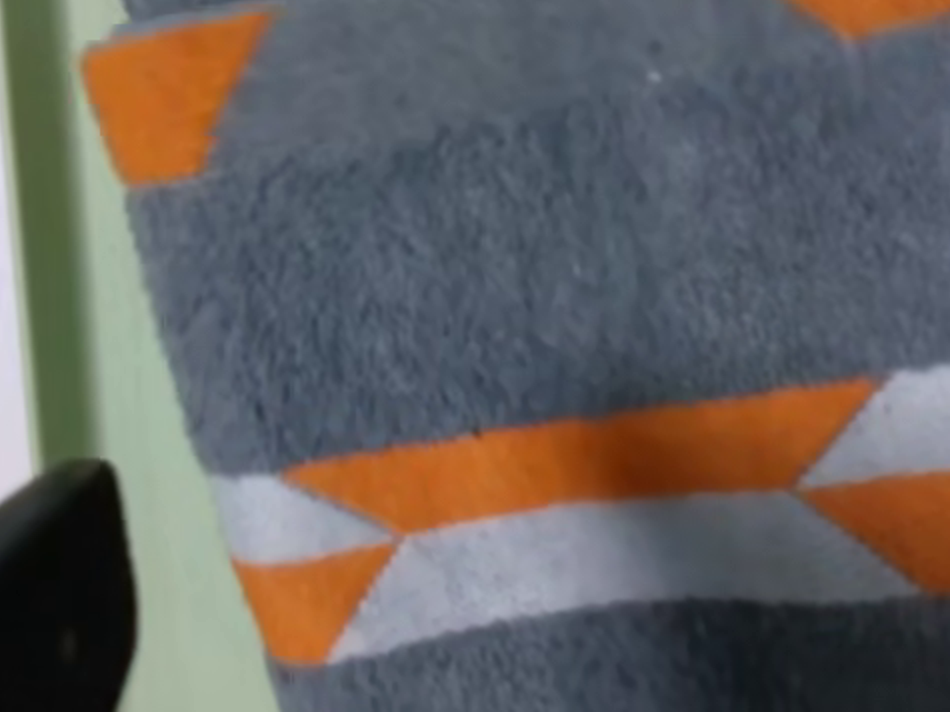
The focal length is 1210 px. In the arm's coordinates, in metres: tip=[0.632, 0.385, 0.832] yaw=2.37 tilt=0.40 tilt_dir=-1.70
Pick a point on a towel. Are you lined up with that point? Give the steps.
Towel: at (661, 307)
Where the gripper would land: (680, 409)
Gap right in the image ≈ -0.003 m
Gap up in the image ≈ 0.016 m
Image right, in the arm's axes = (cos(yaw), sin(yaw)) = (cos(2.37), sin(2.37)) = (-0.717, 0.697)
Image up, in the arm's axes = (-sin(yaw), cos(yaw)) = (-0.697, -0.717)
Move = gap right × image right + gap up × image up = -0.003 × (-0.717, 0.697) + 0.016 × (-0.697, -0.717) = (-0.009, -0.014) m
Target = tip + move = (0.632, 0.385) + (-0.009, -0.014) = (0.623, 0.371) m
Distance to move = √((-0.009)² + (-0.014)²) = 0.017 m
Lined up (within 0.02 m)? 0.017 < 0.02, so yes
